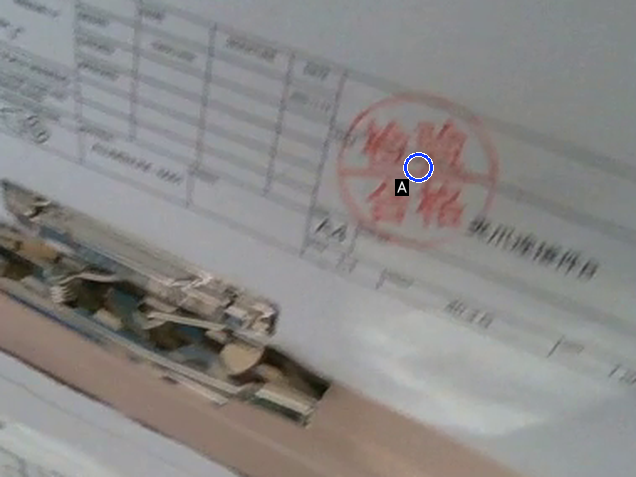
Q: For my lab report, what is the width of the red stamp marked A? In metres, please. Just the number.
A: 0.025
